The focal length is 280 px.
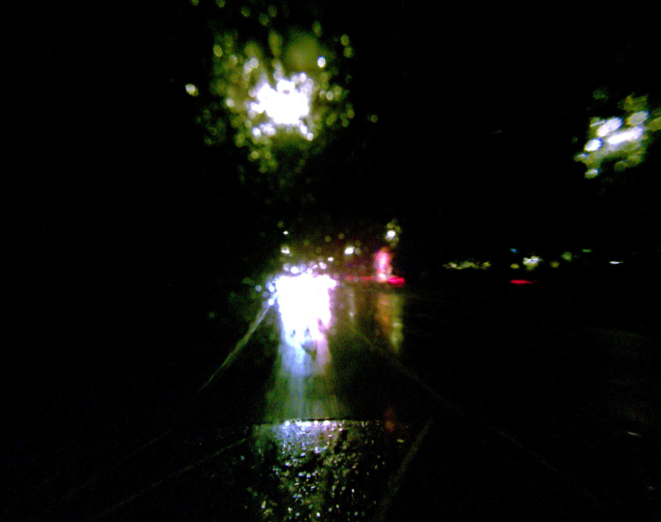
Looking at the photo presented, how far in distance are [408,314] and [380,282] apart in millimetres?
19100

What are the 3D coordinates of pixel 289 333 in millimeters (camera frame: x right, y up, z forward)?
(-1245, -2233, 8468)

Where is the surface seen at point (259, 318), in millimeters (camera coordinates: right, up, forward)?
(-2818, -2278, 11011)

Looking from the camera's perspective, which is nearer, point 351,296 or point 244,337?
point 244,337

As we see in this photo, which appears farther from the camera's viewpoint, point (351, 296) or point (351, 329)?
point (351, 296)

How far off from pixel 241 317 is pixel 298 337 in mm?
4415

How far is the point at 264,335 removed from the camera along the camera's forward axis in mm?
8468

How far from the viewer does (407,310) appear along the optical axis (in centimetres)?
1245

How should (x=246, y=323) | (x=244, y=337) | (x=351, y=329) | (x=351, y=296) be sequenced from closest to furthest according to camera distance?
(x=244, y=337), (x=351, y=329), (x=246, y=323), (x=351, y=296)

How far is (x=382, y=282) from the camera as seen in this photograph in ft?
98.6

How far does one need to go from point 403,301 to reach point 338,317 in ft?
21.0

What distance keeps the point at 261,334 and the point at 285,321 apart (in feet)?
6.88

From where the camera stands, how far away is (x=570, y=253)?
74.8 ft

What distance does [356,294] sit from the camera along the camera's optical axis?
24019 millimetres

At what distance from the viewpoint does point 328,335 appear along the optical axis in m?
7.79

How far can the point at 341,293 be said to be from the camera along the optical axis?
2535 cm

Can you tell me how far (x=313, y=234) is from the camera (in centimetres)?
3737

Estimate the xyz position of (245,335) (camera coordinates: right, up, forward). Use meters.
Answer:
(-2.45, -2.14, 8.00)

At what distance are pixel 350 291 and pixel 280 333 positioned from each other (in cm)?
2084

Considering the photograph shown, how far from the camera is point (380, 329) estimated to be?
848 cm

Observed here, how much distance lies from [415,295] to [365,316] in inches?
326

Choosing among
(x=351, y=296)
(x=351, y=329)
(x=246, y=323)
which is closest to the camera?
(x=351, y=329)
